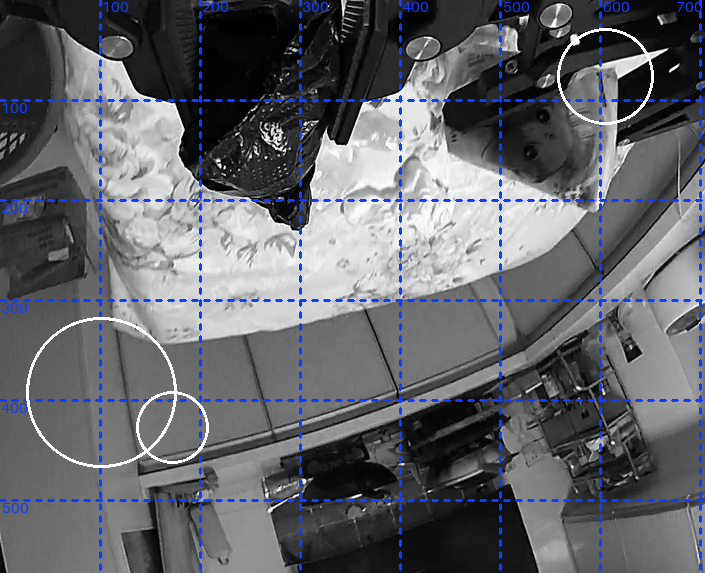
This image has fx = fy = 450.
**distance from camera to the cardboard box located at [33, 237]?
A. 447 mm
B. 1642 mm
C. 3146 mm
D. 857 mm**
D.

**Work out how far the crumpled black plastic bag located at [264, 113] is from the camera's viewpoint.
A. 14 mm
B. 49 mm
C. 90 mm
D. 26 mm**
C.

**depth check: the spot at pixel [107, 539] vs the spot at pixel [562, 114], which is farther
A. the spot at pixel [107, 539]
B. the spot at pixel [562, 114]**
A.

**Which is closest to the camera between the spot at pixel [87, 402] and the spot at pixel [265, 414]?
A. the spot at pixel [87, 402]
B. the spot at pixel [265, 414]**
A.

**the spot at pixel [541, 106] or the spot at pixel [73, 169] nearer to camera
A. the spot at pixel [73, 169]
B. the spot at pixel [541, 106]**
B.

